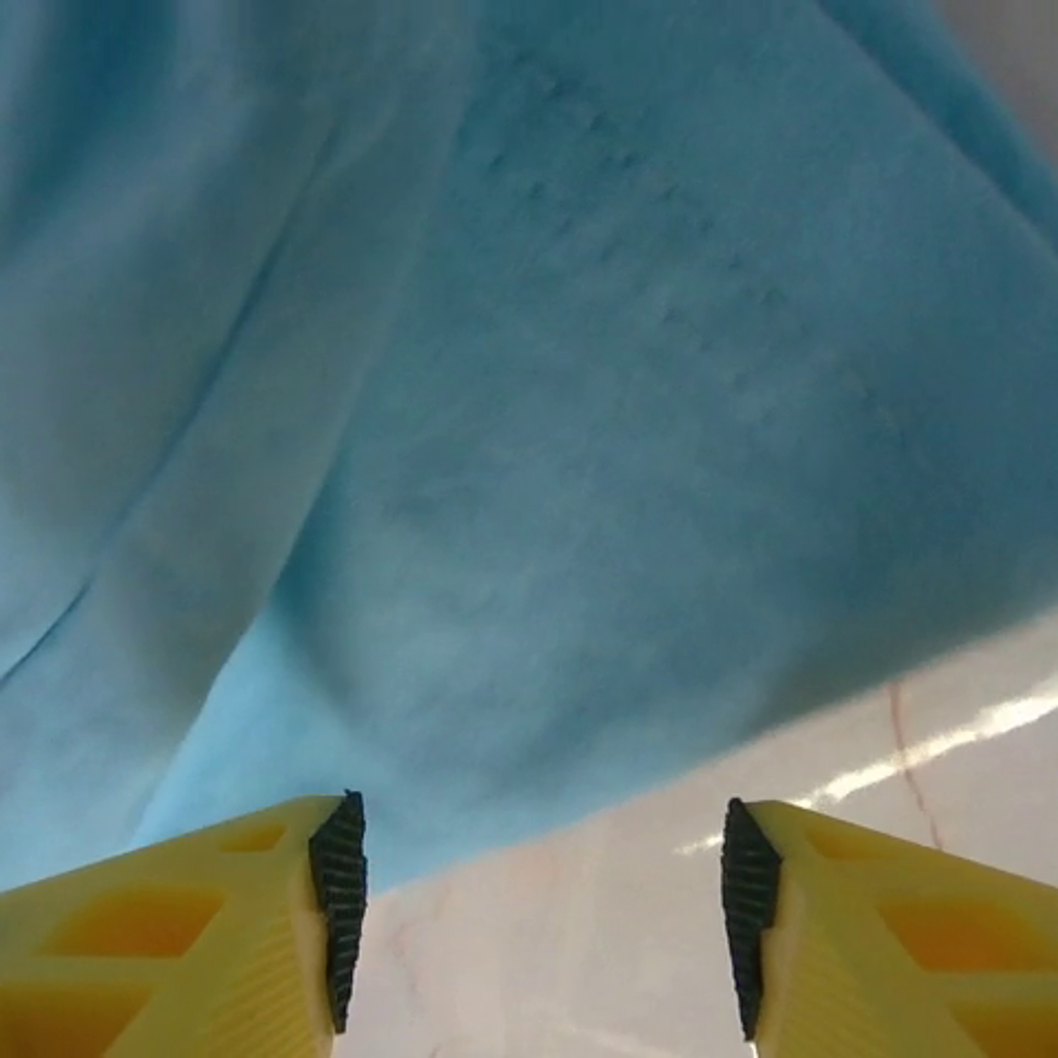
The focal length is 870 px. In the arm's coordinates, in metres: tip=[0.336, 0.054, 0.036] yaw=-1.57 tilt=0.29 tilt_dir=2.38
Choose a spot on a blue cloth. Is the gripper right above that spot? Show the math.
Blue cloth: at (501, 402)
Spot straight below the gripper: (576, 707)
Gap right in the image ≈ -0.009 m
Gap up in the image ≈ 0.040 m
Image right, in the arm's axes = (cos(yaw), sin(yaw)) = (cos(-1.57), sin(-1.57)) = (0.001, -1.000)
Image up, in the arm's axes = (-sin(yaw), cos(yaw)) = (1.000, 0.001)
Move = gap right × image right + gap up × image up = -0.009 × (0.001, -1.000) + 0.040 × (1.000, 0.001) = (0.040, 0.009) m
New position = tip + move = (0.336, 0.054) + (0.040, 0.009) = (0.376, 0.063) m
Distance to move = √(0.040² + 0.009²) = 0.041 m
Lined up (within 0.02 m)? 0.041 ≥ 0.02, so no
